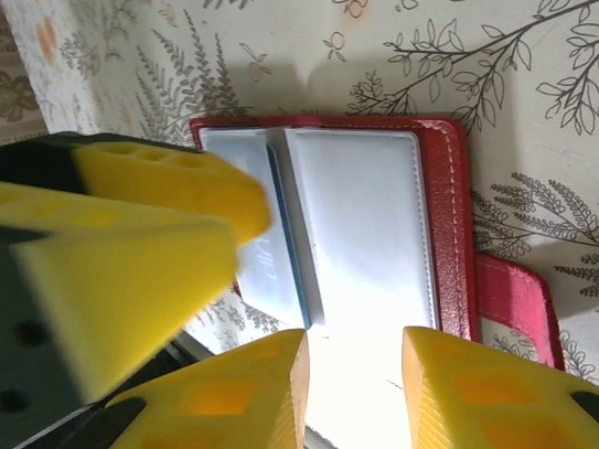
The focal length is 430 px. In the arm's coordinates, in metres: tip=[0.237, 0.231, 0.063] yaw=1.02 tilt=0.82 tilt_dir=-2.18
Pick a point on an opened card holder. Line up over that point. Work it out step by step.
Opened card holder: at (447, 196)
Spot straight below the gripper: (471, 264)
Offset right in the picture ~ -0.009 m
Offset up in the picture ~ 0.018 m
Picture right, in the arm's axes = (cos(yaw), sin(yaw)) = (cos(1.02), sin(1.02)) = (0.523, 0.852)
Picture up, in the arm's axes = (-sin(yaw), cos(yaw)) = (-0.852, 0.523)
Move = offset right * picture right + offset up * picture up = -0.009 * (0.523, 0.852) + 0.018 * (-0.852, 0.523) = (-0.020, 0.002) m
Goal = tip + move = (0.237, 0.231) + (-0.020, 0.002) = (0.217, 0.233) m
Length of the move = sqrt((-0.020)**2 + 0.002**2) = 0.02010 m
Lined up before the move (within 0.02 m)? 0.02010 >= 0.02, so no
